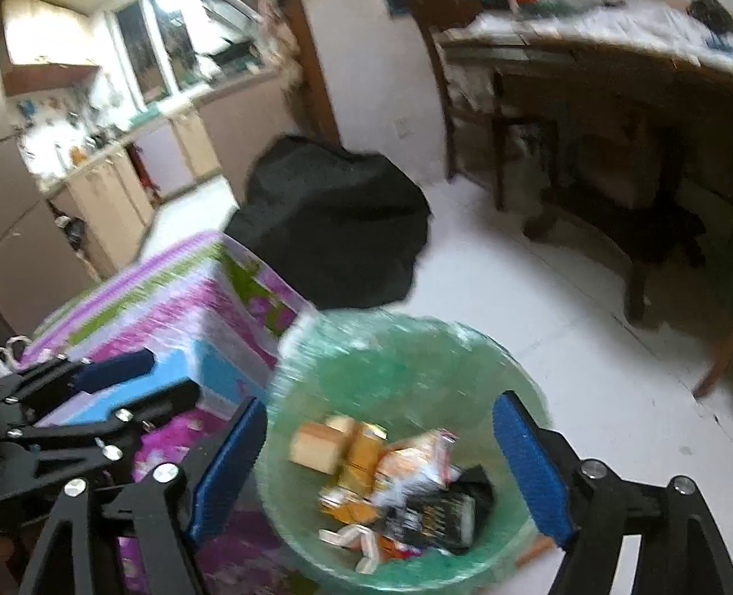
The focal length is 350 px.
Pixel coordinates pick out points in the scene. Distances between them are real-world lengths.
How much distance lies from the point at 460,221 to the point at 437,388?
1.155m

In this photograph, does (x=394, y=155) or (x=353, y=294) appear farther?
(x=394, y=155)

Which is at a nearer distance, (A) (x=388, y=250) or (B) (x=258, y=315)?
(B) (x=258, y=315)

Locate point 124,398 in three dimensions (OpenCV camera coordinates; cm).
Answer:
(-28.1, 11.2, 32.1)

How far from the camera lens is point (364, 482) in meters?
0.288

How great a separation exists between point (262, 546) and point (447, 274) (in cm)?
100.9

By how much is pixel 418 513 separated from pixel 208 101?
1759mm

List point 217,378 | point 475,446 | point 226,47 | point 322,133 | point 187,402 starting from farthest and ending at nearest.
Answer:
point 226,47 → point 322,133 → point 217,378 → point 475,446 → point 187,402

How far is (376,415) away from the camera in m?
0.361

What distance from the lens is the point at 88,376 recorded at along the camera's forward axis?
15.5 cm

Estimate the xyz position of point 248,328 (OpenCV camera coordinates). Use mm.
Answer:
(-192, 49, 548)

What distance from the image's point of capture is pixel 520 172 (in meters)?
1.613

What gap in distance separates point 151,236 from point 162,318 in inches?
92.90

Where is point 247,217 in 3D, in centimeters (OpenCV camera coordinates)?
(-46.2, -31.4, 128.6)

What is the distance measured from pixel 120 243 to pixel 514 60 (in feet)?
7.162

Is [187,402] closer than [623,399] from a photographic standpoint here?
Yes

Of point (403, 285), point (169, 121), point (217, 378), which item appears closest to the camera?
point (217, 378)

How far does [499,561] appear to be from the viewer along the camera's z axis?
0.162 metres

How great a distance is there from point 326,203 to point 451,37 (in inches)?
26.57

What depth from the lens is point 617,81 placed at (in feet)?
1.087

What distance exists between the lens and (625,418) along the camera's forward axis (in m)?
0.617

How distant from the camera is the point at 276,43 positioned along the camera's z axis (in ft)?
3.872

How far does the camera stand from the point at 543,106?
0.665 m
